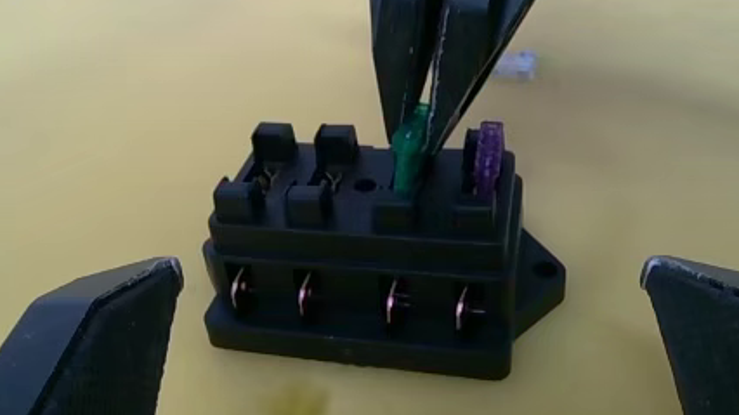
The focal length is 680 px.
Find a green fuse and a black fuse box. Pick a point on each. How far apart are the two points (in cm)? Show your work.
Green fuse: at (408, 144), depth ≈ 13.3 cm
Black fuse box: at (339, 270), depth ≈ 13.8 cm
Offset in the image plane ≈ 2.8 cm
Depth offset = 13.8 − 13.3 = 0.5 cm
Total distance = √(offset in the image plane² + depth offset²) = √(2.8² + 0.5²) = 2.8 cm
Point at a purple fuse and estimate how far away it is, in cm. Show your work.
Position in the image: (490, 144)
Edge pixels: (482, 199), (494, 122)
Size in pixels = √((494 − 482)² + (199 − 122)²) = 78 px
Actual size ≈ 1.5 cm
Depth = focal length × actual size / size in pixels = 680 × 1.5 / 78 = 13.1 cm
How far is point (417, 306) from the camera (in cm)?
13.7
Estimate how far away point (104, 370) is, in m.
0.073
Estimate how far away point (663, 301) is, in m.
0.097
